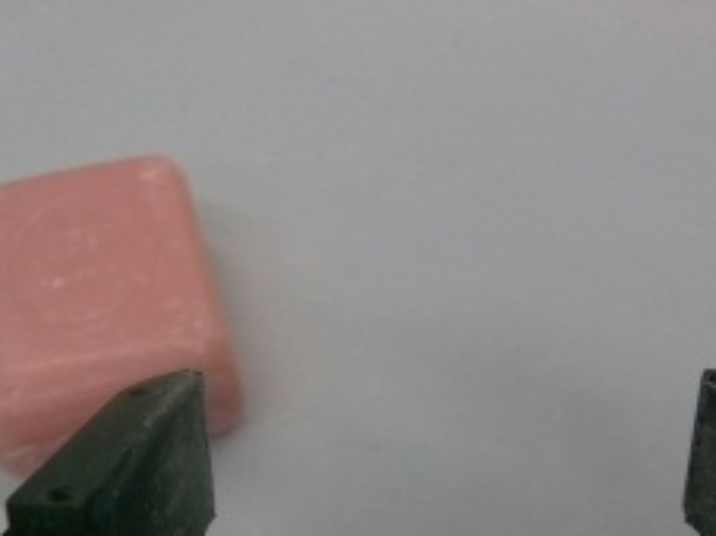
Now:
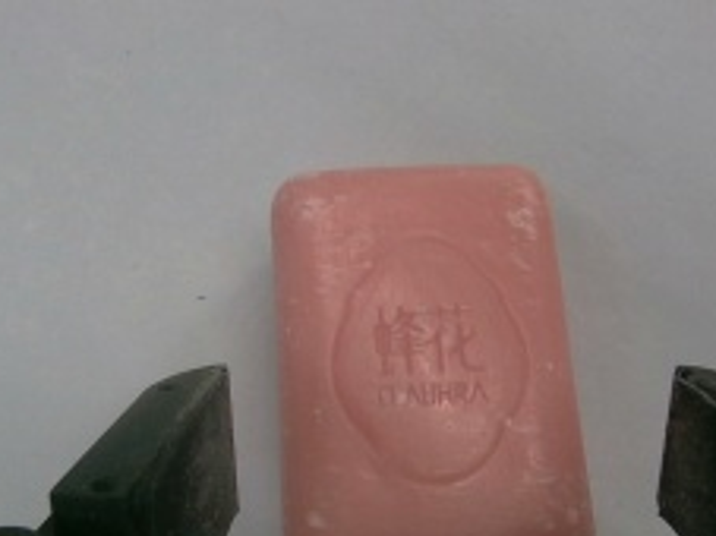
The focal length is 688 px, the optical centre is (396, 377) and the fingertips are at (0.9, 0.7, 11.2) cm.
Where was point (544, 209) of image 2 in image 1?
[174, 171]
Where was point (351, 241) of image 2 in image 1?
[22, 209]
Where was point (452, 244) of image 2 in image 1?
[99, 198]
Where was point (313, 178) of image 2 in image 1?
out of view
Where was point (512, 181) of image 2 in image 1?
[147, 159]
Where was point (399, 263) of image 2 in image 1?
[58, 216]
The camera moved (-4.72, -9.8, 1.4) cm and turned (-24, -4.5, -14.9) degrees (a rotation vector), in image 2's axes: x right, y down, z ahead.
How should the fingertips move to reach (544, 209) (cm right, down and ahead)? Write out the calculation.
Same point in image 1: (174, 171)
Lens distortion: small
With the camera's turn undone = (174, 171) rotated by (24, 4.5, 14.9) degrees = (299, -264)
Parallax in y = -264 - 209 = -473 px
Pixels from centre = -264 - 377 = -641 px
Depth = (focal length * move down - pixels from centre * move ahead) / parallax = (688 * (-9.8) - (-641) * 1.4) / (-473) = (-6742.4 - (-897.4)) / (-473) = -5845 / (-473) = 12.4 cm
Right of the camera = (x - centre x) * depth / focal length = (544 - 396) * 12.4 / 688 = 2.7 cm
Down from the camera = (y - centre y) * depth / focal length = (209 - 377) * 12.4 / 688 = -3.0 cm
Offset = (right, down, depth) - fingertips = (2.7, -3.0, 12.4) - (0.9, 0.7, 11.2) = (1.8, -3.7, 1.2) cm
Would the fingertips close on that exact spot? no
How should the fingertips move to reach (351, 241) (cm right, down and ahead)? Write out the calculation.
Same point in image 1: (22, 209)
Lens distortion: small
With the camera's turn undone = (22, 209) rotated by (24, 4.5, 14.9) degrees = (113, -251)
Parallax in y = -251 - 241 = -492 px
Pixels from centre = -251 - 377 = -628 px
Depth = (focal length * move down - pixels from centre * move ahead) / parallax = (688 * (-9.8) - (-628) * 1.4) / (-492) = (-6742.4 - (-879.2)) / (-492) = -5863.2 / (-492) = 11.9 cm
Right of the camera = (x - centre x) * depth / focal length = (351 - 396) * 11.9 / 688 = -0.8 cm
Down from the camera = (y - centre y) * depth / focal length = (241 - 377) * 11.9 / 688 = -2.4 cm
Offset = (right, down, depth) - fingertips = (-0.8, -2.4, 11.9) - (0.9, 0.7, 11.2) = (-1.7, -3.1, 0.7) cm
Would the fingertips close on that exact spot? no
